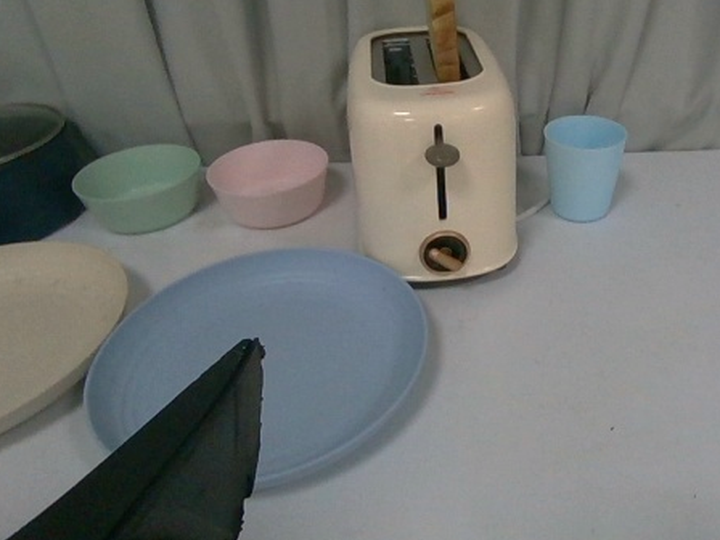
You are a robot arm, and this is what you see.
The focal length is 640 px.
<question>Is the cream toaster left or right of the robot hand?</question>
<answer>left</answer>
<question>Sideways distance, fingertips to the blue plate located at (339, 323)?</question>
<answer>3.6 in to the left</answer>
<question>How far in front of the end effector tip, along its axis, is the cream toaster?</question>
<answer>13.7 in</answer>
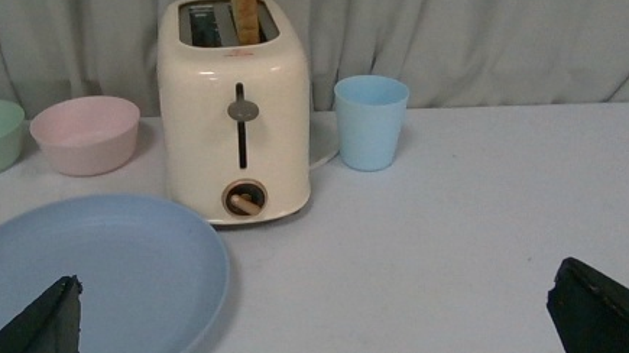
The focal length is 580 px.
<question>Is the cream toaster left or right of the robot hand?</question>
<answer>left</answer>
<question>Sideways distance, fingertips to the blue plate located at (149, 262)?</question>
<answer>3.6 in to the left</answer>
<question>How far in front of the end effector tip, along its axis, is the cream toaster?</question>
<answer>13.2 in</answer>
